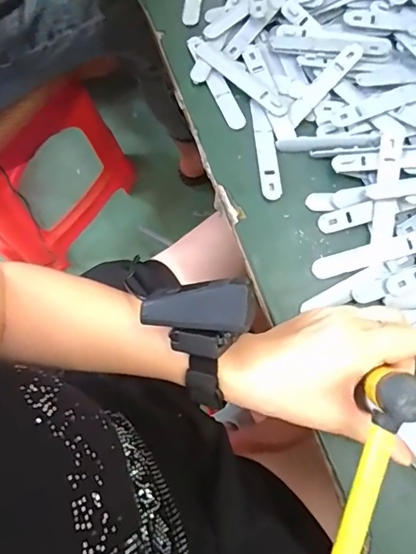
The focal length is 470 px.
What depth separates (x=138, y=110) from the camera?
1.241 m

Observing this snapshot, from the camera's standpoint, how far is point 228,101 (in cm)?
38.3

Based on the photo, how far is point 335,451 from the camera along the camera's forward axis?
1.087 feet

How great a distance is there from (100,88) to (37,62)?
2.211 ft

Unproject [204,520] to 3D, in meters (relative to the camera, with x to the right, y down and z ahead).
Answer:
(-0.004, 0.234, 0.480)

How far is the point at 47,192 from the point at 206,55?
34.38 inches

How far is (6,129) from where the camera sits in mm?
685

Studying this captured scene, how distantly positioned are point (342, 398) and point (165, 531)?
0.148 meters

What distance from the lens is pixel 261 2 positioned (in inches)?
14.86

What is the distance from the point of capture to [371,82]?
0.361 m

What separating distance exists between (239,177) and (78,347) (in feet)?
0.582

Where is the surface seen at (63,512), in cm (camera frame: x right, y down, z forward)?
(-6.0, 9.7, 20.5)

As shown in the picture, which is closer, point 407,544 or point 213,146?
point 407,544

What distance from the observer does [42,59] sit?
0.574m

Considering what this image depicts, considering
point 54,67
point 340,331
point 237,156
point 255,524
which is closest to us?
point 340,331

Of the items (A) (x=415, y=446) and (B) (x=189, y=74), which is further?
(B) (x=189, y=74)

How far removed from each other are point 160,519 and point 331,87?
1.128ft

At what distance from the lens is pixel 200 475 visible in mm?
485

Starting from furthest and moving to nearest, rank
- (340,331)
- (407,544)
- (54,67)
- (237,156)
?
1. (54,67)
2. (237,156)
3. (407,544)
4. (340,331)

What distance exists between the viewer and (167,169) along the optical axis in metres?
1.160

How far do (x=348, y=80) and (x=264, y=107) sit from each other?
0.236 feet

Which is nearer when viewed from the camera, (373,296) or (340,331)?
(340,331)

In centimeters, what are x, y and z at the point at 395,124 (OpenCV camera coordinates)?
(14.7, -12.0, 35.6)
